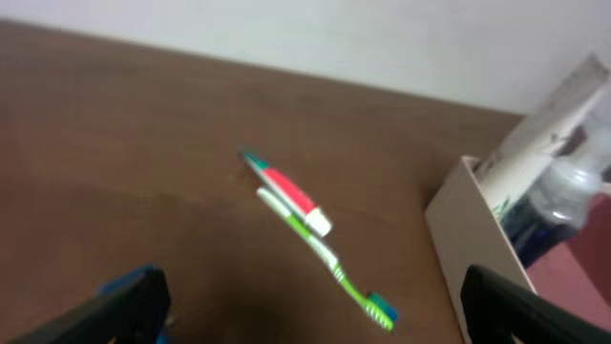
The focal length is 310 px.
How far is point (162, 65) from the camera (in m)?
0.533
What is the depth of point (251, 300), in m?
0.255
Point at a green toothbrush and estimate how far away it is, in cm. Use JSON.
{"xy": [372, 304], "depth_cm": 26.9}
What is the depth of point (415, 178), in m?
0.433
